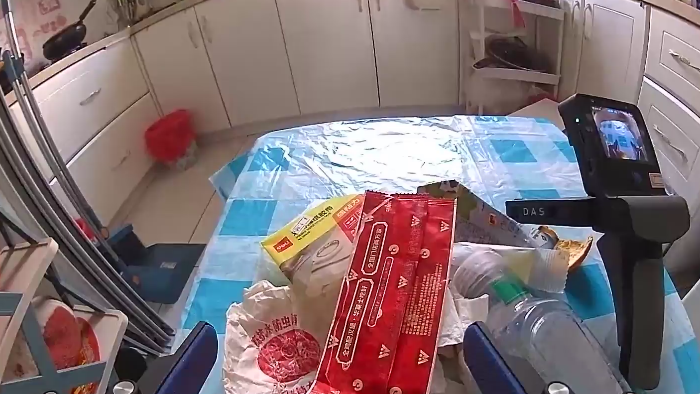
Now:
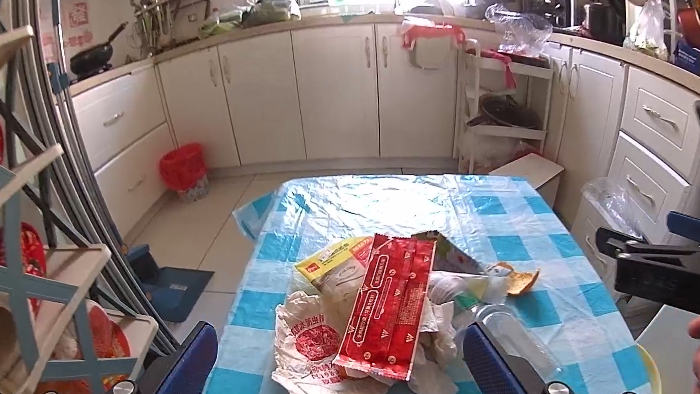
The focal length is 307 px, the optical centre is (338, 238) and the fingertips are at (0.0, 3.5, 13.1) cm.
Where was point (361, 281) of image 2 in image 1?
[347, 265]
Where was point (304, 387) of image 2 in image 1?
out of view
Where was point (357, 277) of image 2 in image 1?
[342, 258]
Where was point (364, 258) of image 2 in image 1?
[351, 228]
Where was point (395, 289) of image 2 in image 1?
[399, 276]
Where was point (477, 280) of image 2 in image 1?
[519, 254]
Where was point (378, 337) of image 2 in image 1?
[375, 357]
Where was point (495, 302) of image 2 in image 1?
[547, 288]
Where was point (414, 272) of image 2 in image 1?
[428, 248]
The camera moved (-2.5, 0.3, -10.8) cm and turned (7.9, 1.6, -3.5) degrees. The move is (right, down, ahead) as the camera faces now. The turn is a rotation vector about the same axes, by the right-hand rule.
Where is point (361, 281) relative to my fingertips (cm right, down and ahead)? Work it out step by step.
Match in image 1: (347, 265)
Lens distortion: small
Without the rotation = (347, 265) rotated by (-7.9, -1.6, 3.5) degrees = (336, 309)
Disparity in y = 309 − 281 = 28 px
Pixels from centre = 309 − 238 = 71 px
Depth = (focal length × move down − pixels from centre × move ahead) / disparity = (307 × 0.3 − 71 × (-10.8)) / 28 = (92.1 − (-766.8)) / 28 = 858.9 / 28 = 30.7 cm
Right of the camera = (x − centre x) × depth / focal length = (361 − 338) × 30.7 / 307 = 2.3 cm
Down from the camera = (y − centre y) × depth / focal length = (281 − 238) × 30.7 / 307 = 4.3 cm
Offset = (right, down, depth) − fingertips = (2.3, 4.3, 30.7) − (0.0, 3.5, 13.1) = (2.3, 0.8, 17.6) cm
Would the fingertips close on that exact spot? no
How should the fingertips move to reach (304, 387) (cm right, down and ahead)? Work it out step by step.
Match in image 1: out of view, so can't triangulate
Estimated depth ≈ 24.1 cm
Right of the camera ≈ -2.9 cm
Down from the camera ≈ 12.8 cm
Offset = (right, down, depth) − fingertips = (-2.9, 12.8, 24.1) − (0.0, 3.5, 13.1) = (-2.9, 9.3, 11.0) cm
Would the fingertips close on that exact spot? no
